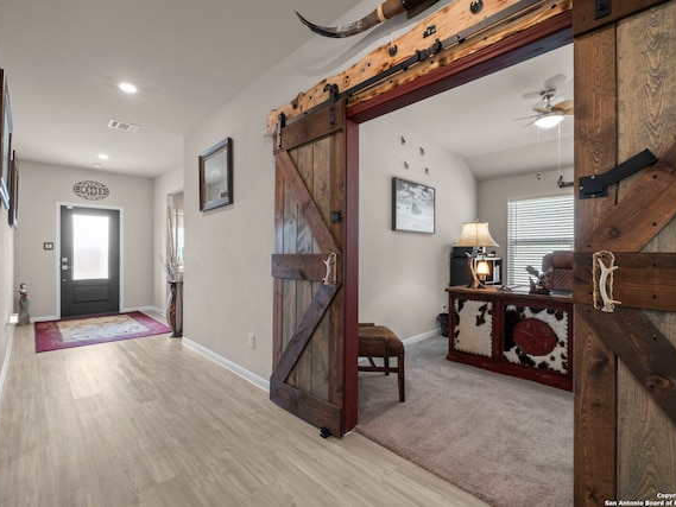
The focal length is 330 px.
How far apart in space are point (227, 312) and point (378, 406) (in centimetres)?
175

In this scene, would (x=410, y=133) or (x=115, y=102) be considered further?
(x=410, y=133)

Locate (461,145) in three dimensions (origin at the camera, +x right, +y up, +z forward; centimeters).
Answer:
(179, 157, 483)

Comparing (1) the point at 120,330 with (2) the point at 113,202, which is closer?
(1) the point at 120,330

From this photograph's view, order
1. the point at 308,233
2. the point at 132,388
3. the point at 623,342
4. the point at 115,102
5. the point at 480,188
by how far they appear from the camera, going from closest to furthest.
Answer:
the point at 623,342 < the point at 308,233 < the point at 132,388 < the point at 115,102 < the point at 480,188

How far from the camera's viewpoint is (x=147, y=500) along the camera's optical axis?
1509 mm

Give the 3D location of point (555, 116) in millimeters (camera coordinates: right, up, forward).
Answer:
(2044, 1289, 3165)

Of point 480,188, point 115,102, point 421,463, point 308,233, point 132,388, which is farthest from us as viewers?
point 480,188

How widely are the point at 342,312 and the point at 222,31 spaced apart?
7.12ft

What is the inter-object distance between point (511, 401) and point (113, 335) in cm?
493

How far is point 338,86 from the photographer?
2.15m

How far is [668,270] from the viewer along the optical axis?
1.08 meters

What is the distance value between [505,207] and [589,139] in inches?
184

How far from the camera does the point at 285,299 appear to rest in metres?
2.54

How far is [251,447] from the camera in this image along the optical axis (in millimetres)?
1956

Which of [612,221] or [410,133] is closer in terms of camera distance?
[612,221]

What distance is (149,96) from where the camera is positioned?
325cm

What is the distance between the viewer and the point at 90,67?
2.72 m

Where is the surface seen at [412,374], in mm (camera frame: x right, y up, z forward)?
(714, -1164, 3176)

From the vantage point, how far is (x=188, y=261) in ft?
13.6

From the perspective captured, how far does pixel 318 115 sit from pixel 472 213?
4210 mm

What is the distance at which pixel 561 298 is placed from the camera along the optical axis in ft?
9.12

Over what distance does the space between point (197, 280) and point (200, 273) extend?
0.12m
